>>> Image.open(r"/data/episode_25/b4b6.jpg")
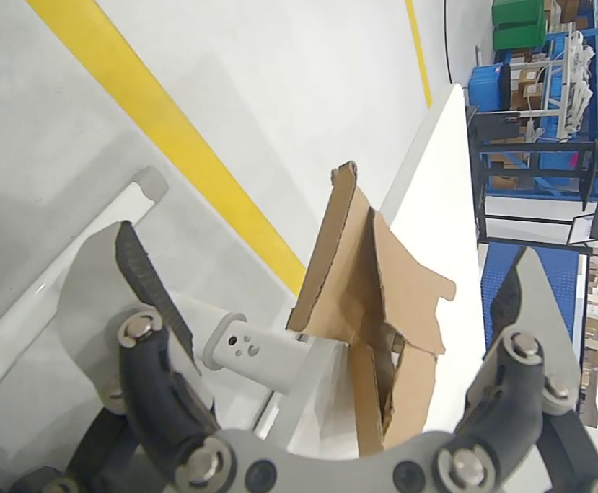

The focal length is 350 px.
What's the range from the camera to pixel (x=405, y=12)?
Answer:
~62.5 inches
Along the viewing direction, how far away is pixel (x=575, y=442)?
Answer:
~2.7 inches
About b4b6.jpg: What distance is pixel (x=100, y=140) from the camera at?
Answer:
~25.6 inches
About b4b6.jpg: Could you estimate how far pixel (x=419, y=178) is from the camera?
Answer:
~10.3 inches
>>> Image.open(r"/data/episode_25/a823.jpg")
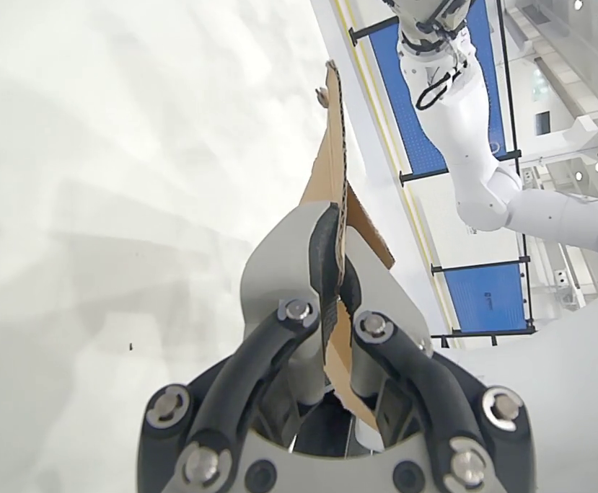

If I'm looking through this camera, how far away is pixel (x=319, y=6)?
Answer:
~94.8 inches
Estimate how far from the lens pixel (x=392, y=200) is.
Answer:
~126.1 inches
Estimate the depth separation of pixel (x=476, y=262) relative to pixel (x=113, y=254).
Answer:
~138.6 inches
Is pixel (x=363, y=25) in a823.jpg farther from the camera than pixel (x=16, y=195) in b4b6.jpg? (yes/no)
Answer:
yes
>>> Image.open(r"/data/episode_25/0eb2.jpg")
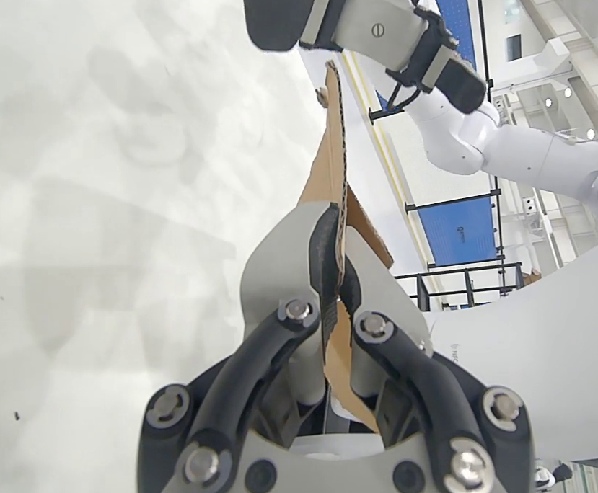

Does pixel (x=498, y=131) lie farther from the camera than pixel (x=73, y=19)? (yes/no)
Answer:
yes
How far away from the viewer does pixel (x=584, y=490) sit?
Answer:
~167.3 inches
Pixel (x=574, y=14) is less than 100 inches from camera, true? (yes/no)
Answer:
no
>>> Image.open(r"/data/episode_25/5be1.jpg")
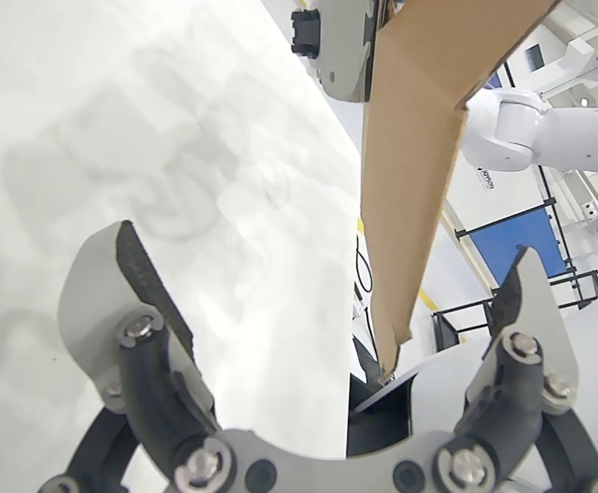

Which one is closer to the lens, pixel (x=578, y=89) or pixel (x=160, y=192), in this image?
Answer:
pixel (x=160, y=192)
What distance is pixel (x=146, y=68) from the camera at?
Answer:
~12.3 inches
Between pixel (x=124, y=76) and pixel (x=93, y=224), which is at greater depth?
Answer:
pixel (x=124, y=76)
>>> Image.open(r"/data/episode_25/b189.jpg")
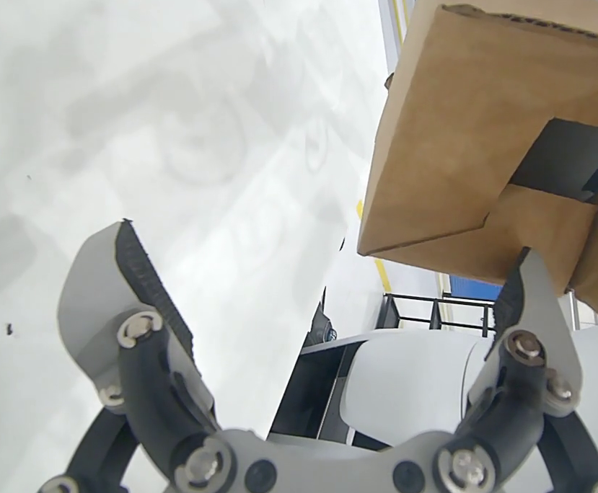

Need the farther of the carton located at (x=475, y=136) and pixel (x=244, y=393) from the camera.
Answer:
pixel (x=244, y=393)
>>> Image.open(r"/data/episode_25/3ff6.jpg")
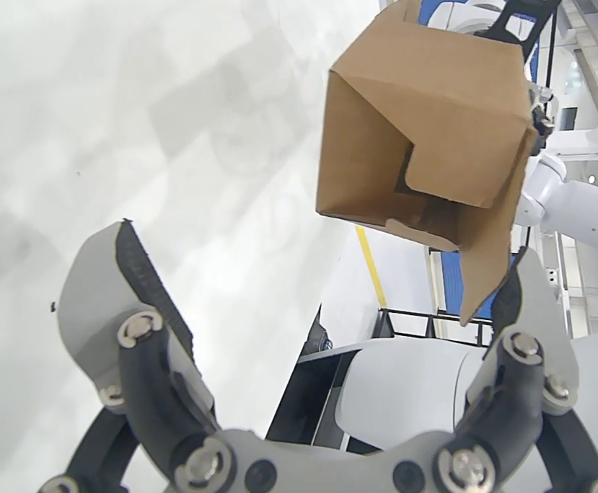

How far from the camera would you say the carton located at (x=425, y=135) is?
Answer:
~5.3 inches
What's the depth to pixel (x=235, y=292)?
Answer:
~11.6 inches
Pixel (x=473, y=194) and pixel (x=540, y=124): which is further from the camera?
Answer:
pixel (x=540, y=124)
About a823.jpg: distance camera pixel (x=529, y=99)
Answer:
~215.1 inches
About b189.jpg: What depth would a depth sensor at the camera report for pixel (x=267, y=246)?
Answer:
~12.6 inches
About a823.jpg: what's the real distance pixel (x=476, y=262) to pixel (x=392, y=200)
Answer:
~56.1 inches
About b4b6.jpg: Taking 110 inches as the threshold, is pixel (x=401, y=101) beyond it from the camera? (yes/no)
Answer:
no
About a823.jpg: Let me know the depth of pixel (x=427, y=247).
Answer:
~154.6 inches
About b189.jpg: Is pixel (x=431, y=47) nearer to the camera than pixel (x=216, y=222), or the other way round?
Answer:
pixel (x=431, y=47)
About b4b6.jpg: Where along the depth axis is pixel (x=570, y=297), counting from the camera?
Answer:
~123.3 inches
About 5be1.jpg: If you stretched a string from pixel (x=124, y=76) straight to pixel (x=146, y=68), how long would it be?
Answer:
~1.2 inches
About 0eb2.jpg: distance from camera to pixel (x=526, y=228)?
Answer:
~187.2 inches
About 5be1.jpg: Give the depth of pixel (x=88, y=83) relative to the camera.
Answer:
~10.3 inches
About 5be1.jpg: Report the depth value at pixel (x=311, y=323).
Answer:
~15.5 inches
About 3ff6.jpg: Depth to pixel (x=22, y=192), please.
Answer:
~6.2 inches
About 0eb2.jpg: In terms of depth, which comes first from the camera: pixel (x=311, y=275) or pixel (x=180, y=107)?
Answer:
pixel (x=311, y=275)
